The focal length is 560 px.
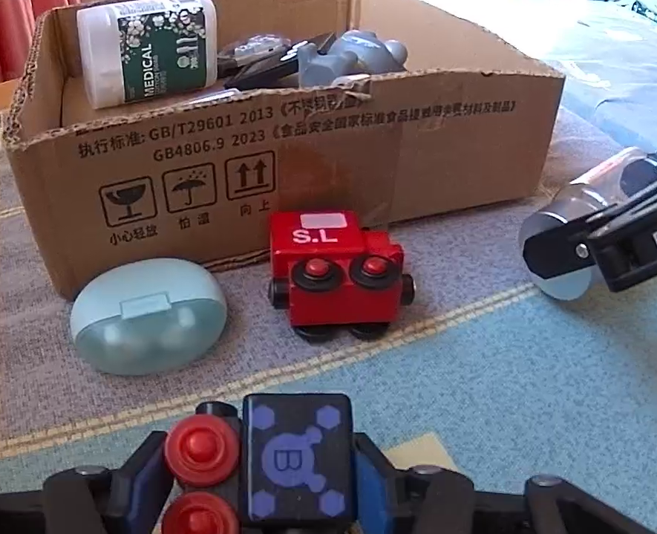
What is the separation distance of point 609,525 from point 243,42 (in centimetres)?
40.5

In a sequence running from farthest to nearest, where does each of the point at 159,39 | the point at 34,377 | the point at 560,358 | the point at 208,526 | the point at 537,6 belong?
the point at 537,6
the point at 159,39
the point at 560,358
the point at 34,377
the point at 208,526

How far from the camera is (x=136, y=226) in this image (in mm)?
204

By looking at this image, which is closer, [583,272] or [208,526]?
[208,526]

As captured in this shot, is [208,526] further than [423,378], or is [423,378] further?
[423,378]

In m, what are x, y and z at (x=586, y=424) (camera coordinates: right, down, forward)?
(0.100, 0.057, 0.189)

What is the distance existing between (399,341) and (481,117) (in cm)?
10.9

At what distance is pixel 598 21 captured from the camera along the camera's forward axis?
45.74 inches

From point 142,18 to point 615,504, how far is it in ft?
1.11

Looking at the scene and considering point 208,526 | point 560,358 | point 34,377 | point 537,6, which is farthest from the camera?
point 537,6

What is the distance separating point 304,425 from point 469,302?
0.406ft

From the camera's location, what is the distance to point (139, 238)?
0.21 m

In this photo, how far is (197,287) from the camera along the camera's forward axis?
0.652 ft

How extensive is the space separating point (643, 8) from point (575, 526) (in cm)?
180.9

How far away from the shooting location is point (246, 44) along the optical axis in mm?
399

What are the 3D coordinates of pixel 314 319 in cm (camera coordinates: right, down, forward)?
(-0.5, 1.9, 20.4)

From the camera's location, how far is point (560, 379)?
205 millimetres

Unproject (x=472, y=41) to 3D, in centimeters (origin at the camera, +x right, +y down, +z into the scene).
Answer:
(8.9, -13.6, 30.8)

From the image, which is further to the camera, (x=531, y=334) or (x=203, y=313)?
(x=531, y=334)

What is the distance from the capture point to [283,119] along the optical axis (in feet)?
0.67

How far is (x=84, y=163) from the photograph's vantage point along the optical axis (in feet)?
0.58

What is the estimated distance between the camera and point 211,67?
0.34 m

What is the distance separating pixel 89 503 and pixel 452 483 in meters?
0.07
